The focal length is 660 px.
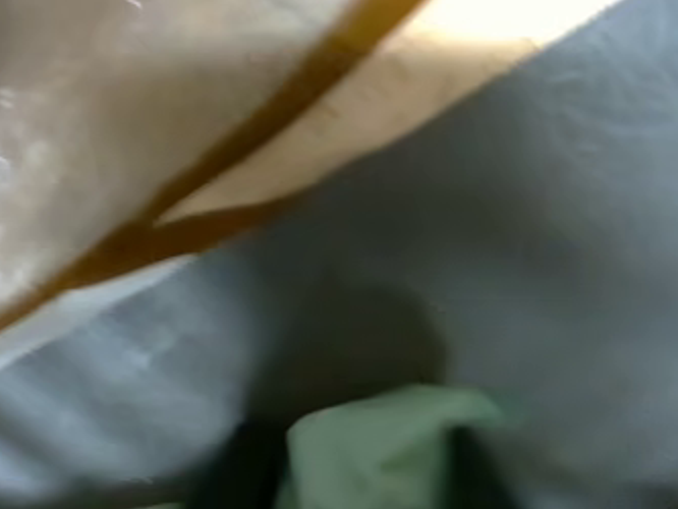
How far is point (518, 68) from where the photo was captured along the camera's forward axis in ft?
0.23

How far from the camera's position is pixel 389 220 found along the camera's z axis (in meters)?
0.08

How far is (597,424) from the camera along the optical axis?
0.09 m

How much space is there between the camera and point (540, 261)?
80 mm

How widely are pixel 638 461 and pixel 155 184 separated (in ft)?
0.26

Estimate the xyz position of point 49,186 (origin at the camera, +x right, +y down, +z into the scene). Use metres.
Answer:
(-0.028, -0.007, 0.065)

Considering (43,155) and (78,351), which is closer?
(43,155)

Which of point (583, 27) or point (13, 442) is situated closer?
point (583, 27)

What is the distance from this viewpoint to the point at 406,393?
89 millimetres

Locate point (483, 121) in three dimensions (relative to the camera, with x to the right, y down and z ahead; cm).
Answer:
(1.6, -1.5, 7.2)

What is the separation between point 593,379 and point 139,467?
6.5 cm

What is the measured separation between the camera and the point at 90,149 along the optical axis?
64 mm

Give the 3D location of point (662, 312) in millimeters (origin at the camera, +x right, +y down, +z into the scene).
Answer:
(41, 7, 84)

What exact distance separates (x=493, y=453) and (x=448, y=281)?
0.097 feet

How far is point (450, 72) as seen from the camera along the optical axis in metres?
0.07

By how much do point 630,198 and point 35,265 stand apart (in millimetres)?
67

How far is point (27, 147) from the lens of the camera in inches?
2.46

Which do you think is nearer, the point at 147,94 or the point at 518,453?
the point at 147,94

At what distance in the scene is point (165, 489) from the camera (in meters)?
0.10
